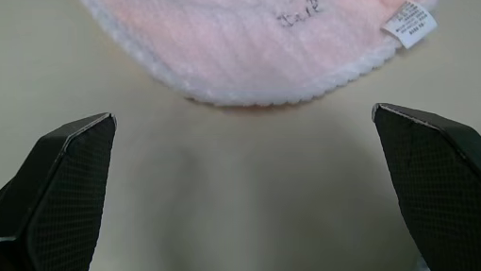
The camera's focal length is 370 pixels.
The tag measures 2 centimeters across.
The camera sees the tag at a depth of 21 centimeters.
